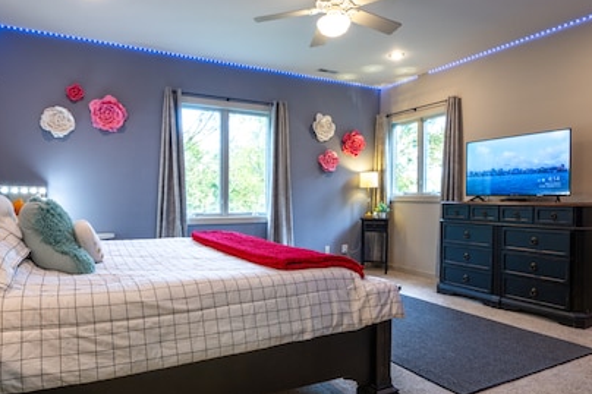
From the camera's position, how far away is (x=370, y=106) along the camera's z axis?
20.6ft

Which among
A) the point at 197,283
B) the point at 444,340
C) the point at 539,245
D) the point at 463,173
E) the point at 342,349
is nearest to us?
the point at 197,283

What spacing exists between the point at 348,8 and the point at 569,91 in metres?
2.55

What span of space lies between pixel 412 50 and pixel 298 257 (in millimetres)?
3433

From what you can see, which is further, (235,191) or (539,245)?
(235,191)

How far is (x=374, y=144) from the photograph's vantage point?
20.7 feet

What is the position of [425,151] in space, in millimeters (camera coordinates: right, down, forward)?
(1695, -606, 5777)

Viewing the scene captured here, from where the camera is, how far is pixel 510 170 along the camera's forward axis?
14.7 feet

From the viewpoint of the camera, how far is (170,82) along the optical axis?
4663mm

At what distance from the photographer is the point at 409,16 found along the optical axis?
384cm

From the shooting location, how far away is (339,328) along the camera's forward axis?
2.06m

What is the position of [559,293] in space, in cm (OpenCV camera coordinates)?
(224, 83, 384)

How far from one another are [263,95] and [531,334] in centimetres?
378

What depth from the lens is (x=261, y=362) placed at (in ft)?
6.25

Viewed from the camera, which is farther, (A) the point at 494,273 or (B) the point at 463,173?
(B) the point at 463,173

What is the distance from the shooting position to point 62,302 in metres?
1.44

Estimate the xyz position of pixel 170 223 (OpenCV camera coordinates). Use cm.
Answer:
(-143, 30, 456)

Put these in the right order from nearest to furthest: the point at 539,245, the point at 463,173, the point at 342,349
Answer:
the point at 342,349 → the point at 539,245 → the point at 463,173

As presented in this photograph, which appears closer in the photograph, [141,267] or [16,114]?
[141,267]

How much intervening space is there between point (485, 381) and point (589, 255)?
1.95m

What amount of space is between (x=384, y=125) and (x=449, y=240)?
211 cm

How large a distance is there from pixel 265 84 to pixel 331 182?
5.38ft

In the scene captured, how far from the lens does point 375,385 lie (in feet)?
7.26
